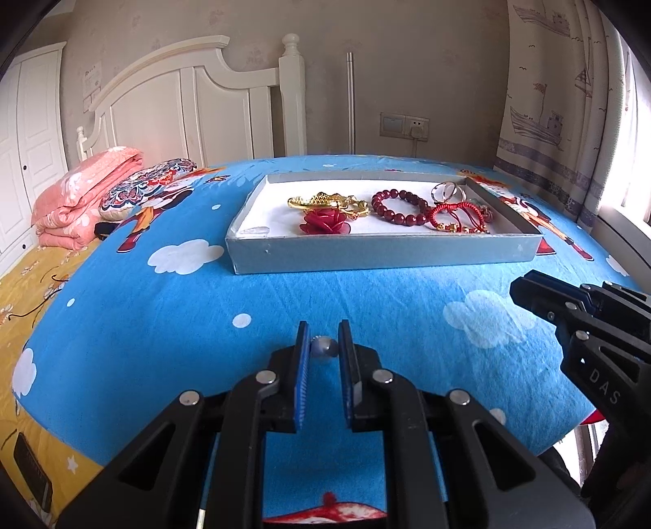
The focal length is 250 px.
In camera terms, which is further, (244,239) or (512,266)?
(512,266)

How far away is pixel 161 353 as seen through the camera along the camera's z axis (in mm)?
129

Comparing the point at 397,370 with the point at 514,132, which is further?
the point at 514,132

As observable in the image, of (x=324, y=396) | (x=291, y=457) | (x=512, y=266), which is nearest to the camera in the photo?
(x=291, y=457)

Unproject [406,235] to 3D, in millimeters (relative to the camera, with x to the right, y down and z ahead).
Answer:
(59, -23, 173)

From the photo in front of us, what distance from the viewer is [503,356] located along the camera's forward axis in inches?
4.70

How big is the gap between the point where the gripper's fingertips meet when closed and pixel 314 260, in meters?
0.07

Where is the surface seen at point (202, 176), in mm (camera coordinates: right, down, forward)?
(-238, -178, 427)

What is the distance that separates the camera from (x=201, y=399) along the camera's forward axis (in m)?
0.06

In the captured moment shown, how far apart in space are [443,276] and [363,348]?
0.392ft

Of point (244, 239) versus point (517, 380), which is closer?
point (517, 380)

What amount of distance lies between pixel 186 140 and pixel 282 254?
1.01m

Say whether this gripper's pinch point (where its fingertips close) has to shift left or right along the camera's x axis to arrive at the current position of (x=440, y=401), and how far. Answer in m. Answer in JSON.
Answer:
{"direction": "right", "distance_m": 0.038}

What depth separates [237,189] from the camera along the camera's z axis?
1.179 ft

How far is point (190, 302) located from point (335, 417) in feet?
0.43

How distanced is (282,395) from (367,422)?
2.7cm

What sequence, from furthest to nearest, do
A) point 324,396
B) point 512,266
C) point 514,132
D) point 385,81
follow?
1. point 385,81
2. point 514,132
3. point 512,266
4. point 324,396

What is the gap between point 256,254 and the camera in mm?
179

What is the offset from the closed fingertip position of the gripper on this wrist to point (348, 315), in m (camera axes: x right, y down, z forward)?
(0.015, -0.004, 0.026)

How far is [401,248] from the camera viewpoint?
0.18m

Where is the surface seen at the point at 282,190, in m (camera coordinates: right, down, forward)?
(-0.053, -0.098, 0.304)

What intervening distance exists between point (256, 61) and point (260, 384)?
1.03 m

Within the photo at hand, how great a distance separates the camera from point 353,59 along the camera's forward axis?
63.3cm

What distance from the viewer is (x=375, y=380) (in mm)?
74

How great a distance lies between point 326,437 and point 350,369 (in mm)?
45

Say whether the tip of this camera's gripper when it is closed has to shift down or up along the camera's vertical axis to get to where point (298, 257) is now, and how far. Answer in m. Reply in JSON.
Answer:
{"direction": "up", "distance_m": 0.042}

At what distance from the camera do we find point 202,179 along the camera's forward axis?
1.364 ft
